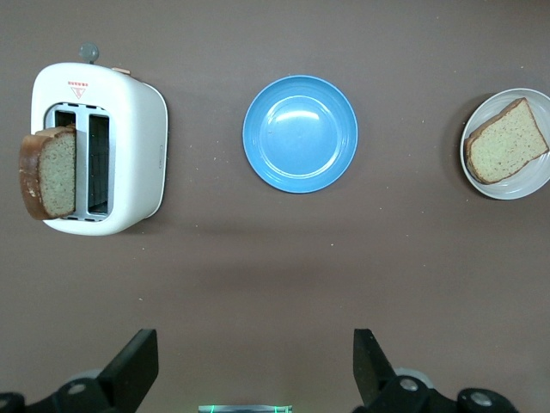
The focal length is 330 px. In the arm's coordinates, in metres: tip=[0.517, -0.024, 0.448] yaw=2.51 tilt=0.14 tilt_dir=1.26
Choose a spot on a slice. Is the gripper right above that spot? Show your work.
Slice: at (48, 151)
Going straight down, the gripper lands at: (261, 190)
Gap right in the picture ≈ -0.236 m
Gap up in the picture ≈ 0.086 m
Picture right, in the arm's axes = (cos(yaw), sin(yaw)) = (cos(2.51), sin(2.51)) = (-0.807, 0.590)
Picture up, in the arm's axes = (-sin(yaw), cos(yaw)) = (-0.590, -0.807)
Move = gap right × picture right + gap up × picture up = -0.236 × (-0.807, 0.590) + 0.086 × (-0.590, -0.807) = (0.140, -0.209) m
Target = tip + move = (0.517, -0.024) + (0.140, -0.209) = (0.657, -0.233) m
Distance to move = √(0.140² + (-0.209)²) = 0.252 m
Lined up (within 0.02 m)? 0.252 ≥ 0.02, so no
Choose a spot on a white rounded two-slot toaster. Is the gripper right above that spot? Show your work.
White rounded two-slot toaster: at (117, 112)
Going straight down, the gripper lands at: (261, 190)
Gap right in the picture ≈ -0.178 m
Gap up in the picture ≈ 0.131 m
Picture right, in the arm's axes = (cos(yaw), sin(yaw)) = (cos(2.51), sin(2.51)) = (-0.807, 0.590)
Picture up, in the arm's axes = (-sin(yaw), cos(yaw)) = (-0.590, -0.807)
Move = gap right × picture right + gap up × picture up = -0.178 × (-0.807, 0.590) + 0.131 × (-0.590, -0.807) = (0.066, -0.211) m
Target = tip + move = (0.517, -0.024) + (0.066, -0.211) = (0.583, -0.235) m
Distance to move = √(0.066² + (-0.211)²) = 0.221 m
Lined up (within 0.02 m)? 0.221 ≥ 0.02, so no
